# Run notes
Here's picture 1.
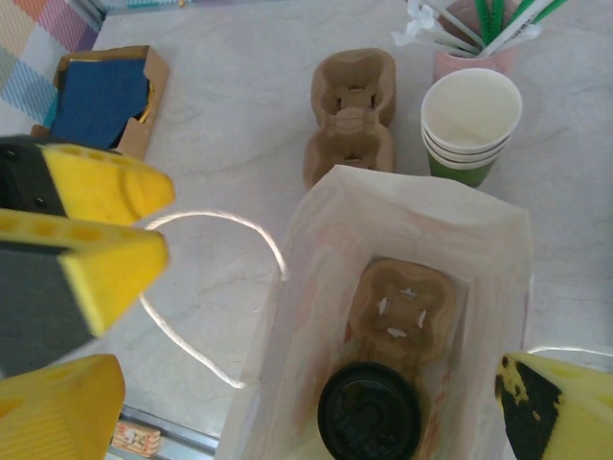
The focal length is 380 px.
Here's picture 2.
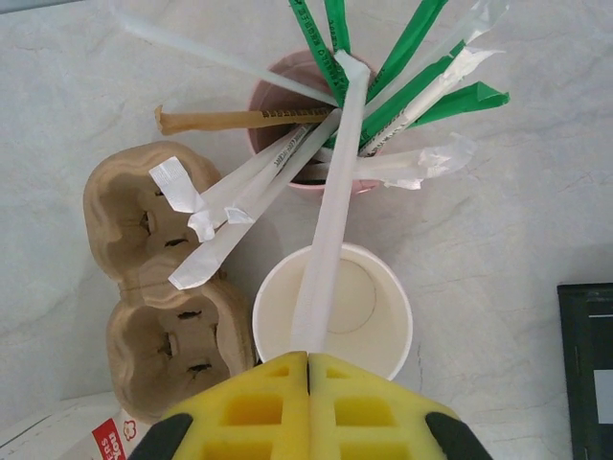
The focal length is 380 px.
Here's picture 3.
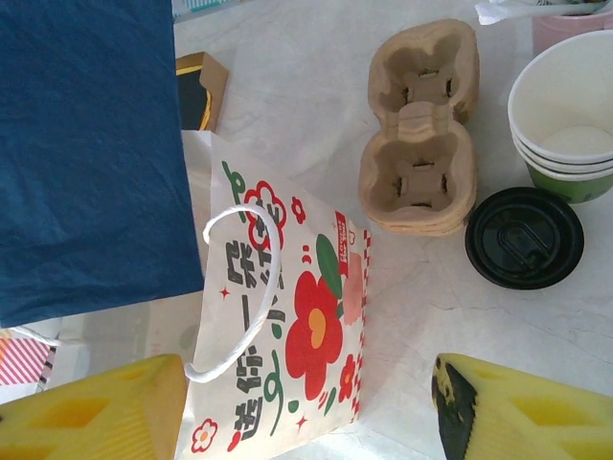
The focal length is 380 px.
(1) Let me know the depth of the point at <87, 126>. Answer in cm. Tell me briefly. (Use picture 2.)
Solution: That's 38.8 centimeters.
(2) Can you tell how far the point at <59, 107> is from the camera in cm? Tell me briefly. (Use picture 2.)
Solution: 39.4 centimeters or so.
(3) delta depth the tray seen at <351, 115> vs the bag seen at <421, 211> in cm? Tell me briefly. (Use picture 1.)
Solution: 20.9 centimeters farther.
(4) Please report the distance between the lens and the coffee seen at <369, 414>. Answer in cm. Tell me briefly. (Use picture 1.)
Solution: 31.1 centimeters.
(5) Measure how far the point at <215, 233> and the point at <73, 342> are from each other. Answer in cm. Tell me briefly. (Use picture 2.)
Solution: Best guess: 30.3 centimeters.
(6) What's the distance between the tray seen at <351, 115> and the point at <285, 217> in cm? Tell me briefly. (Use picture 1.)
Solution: Roughly 16.6 centimeters.
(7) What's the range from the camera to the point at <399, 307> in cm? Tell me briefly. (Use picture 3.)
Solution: That's 40.9 centimeters.
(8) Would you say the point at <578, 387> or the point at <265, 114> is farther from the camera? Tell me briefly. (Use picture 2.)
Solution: Probably the point at <578, 387>.
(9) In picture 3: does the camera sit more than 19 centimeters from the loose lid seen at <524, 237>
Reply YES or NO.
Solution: YES
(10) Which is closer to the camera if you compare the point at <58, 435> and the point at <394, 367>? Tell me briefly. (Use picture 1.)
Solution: the point at <58, 435>
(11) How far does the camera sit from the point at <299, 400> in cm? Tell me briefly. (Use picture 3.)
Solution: About 28.2 centimeters from the camera.
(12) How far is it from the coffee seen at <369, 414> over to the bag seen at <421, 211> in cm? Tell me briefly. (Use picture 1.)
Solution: 17.8 centimeters
